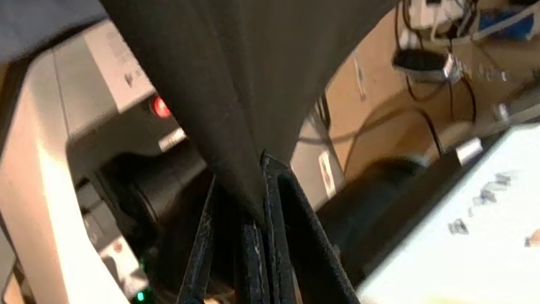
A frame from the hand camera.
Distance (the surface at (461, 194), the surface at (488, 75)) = 1.16 metres
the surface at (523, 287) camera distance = 0.23 metres
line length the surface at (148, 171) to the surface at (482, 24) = 1.10 metres
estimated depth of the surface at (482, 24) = 1.36 metres
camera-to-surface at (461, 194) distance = 0.31 metres
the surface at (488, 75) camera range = 1.35 metres
